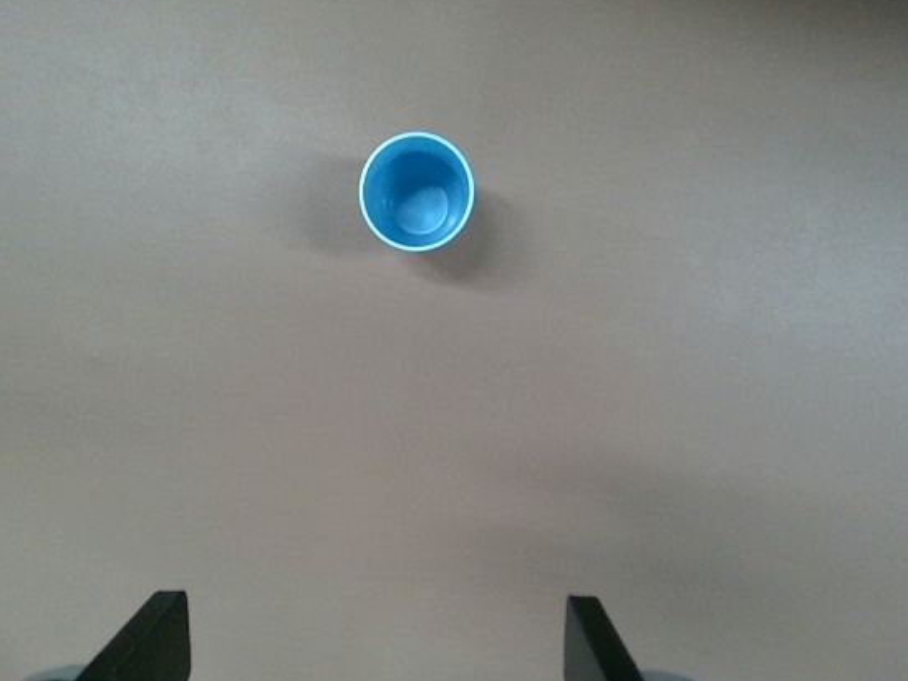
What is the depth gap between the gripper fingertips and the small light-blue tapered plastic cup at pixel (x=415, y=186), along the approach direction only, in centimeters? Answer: 39.7
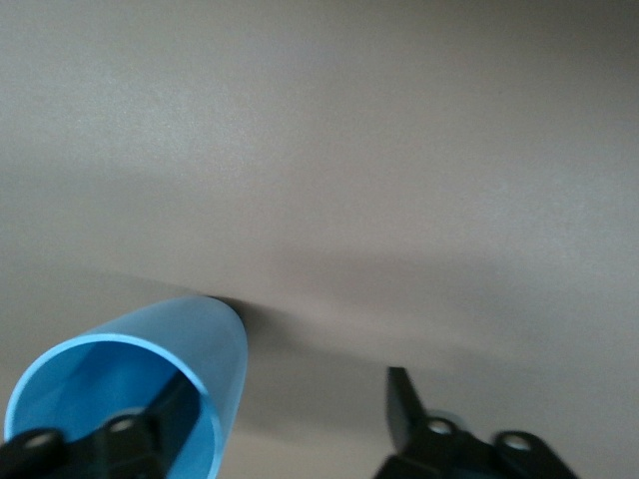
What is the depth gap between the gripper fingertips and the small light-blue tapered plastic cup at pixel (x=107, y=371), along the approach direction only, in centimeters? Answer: 1.9
